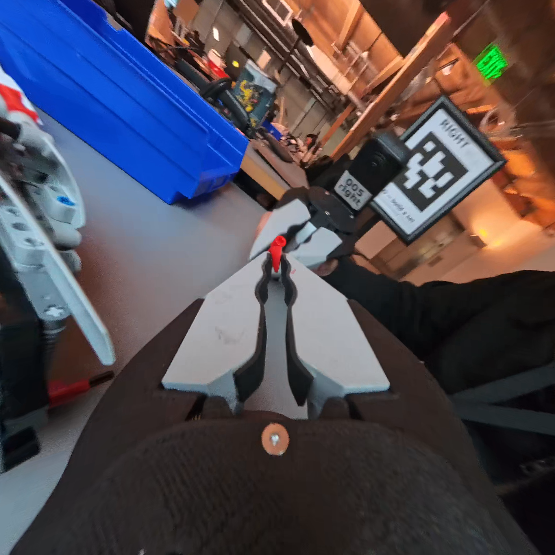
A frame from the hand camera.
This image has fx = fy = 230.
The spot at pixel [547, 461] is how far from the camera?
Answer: The picture puts the spot at pixel [547, 461] at a depth of 7.6 inches.
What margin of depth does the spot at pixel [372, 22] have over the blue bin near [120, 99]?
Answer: The distance from the camera to the spot at pixel [372, 22] exceeds that to the blue bin near [120, 99] by 151.6 inches.
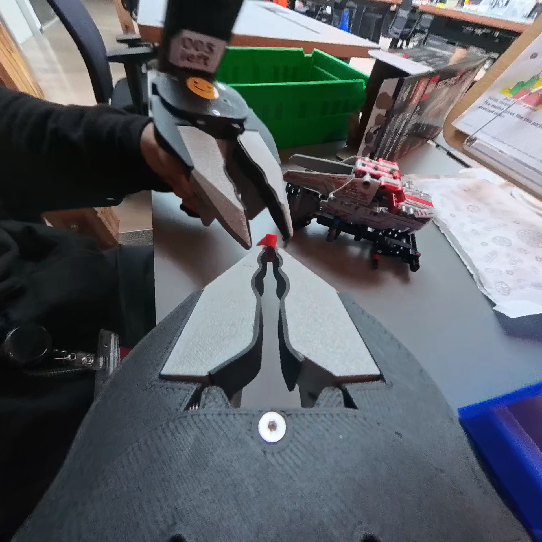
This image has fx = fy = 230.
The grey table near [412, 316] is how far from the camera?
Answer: The picture puts the grey table near [412, 316] at a depth of 9.4 inches.
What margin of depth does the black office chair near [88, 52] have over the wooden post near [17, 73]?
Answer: The distance from the camera to the black office chair near [88, 52] exceeds that to the wooden post near [17, 73] by 8.2 inches.
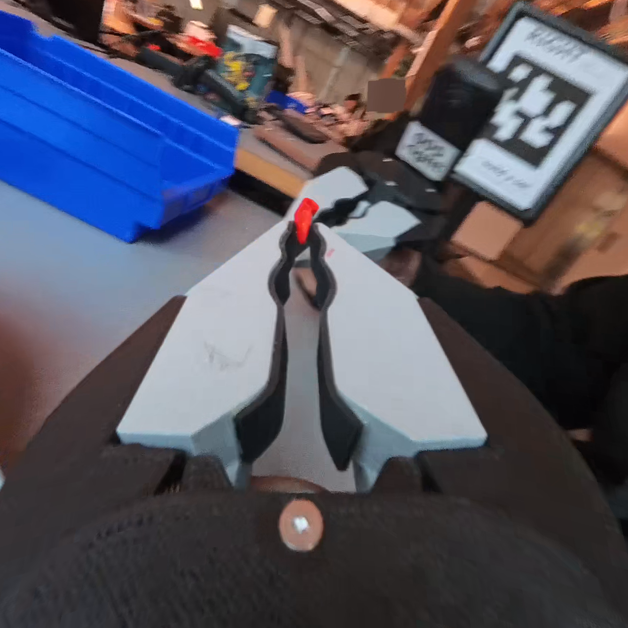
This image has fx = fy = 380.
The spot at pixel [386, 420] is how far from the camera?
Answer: The picture puts the spot at pixel [386, 420] at a depth of 2.8 inches.
